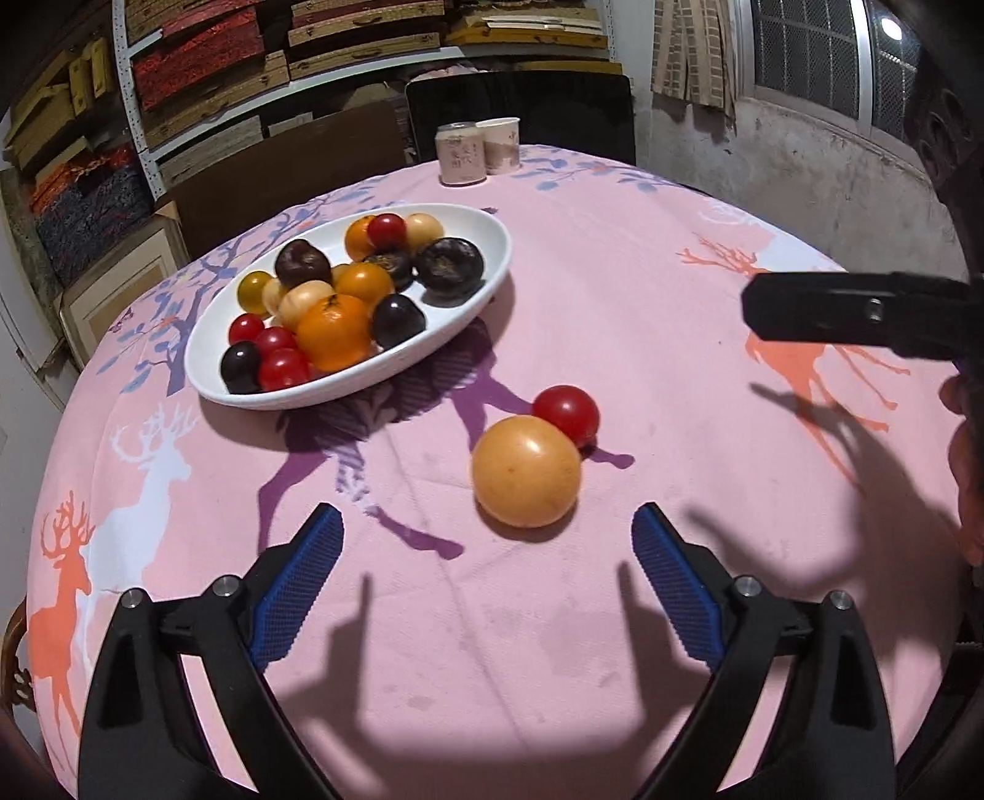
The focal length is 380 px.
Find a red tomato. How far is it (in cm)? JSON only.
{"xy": [565, 412], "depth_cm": 15.8}
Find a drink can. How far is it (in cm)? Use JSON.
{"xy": [457, 152], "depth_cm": 42.9}
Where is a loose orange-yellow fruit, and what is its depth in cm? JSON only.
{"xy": [526, 471], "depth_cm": 13.3}
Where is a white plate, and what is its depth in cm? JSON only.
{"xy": [466, 308], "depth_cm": 18.7}
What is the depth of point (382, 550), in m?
0.147
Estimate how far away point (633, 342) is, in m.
0.214
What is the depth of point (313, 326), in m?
0.185
